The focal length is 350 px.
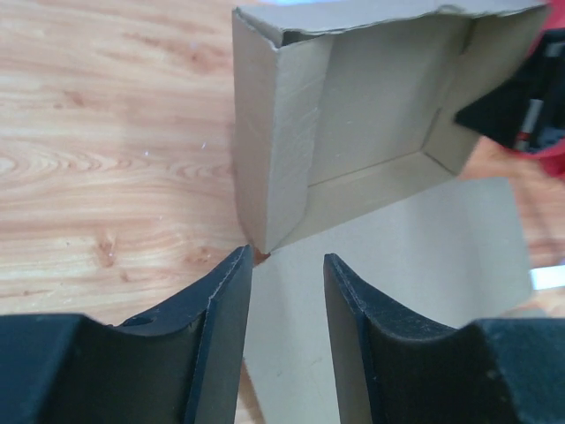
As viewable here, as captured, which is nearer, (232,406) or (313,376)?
(232,406)

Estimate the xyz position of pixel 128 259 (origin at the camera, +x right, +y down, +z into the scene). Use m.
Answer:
(-0.152, 0.042, 0.326)

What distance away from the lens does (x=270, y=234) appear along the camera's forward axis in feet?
1.05

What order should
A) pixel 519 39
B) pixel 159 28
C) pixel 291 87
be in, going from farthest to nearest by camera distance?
pixel 159 28
pixel 519 39
pixel 291 87

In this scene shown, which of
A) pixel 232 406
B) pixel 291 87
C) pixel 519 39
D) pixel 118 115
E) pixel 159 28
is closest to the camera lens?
pixel 232 406

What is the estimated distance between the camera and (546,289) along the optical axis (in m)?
0.51

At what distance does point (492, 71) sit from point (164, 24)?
1.334 ft

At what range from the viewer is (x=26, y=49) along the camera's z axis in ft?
1.24

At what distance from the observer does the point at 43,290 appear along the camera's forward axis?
292 mm

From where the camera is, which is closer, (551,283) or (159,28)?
(159,28)

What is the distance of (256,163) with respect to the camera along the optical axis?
0.27 meters

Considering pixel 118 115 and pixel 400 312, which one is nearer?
pixel 400 312

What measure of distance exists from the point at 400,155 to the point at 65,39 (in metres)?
0.42

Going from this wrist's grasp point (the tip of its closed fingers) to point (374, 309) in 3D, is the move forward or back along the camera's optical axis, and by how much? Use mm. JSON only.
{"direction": "back", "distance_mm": 65}

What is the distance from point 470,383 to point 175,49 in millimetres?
508

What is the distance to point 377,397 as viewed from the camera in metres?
0.06

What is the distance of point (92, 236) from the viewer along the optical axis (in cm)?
32.3

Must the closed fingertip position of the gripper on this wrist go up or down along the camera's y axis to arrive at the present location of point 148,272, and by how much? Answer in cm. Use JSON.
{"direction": "down", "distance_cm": 3.6}

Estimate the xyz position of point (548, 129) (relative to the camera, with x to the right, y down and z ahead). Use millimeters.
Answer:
(219, -72, 285)

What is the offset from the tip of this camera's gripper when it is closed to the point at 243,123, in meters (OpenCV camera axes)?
(-0.033, -0.089, 0.113)

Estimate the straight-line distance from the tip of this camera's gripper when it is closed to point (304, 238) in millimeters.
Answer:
214

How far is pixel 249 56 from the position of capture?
219mm

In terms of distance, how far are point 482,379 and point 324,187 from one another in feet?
1.19

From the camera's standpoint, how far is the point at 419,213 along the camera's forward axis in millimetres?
405

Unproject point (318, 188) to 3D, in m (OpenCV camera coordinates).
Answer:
(0.034, -0.030, 0.390)

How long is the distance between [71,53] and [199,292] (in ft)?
1.41

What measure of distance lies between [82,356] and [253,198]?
26.9 cm
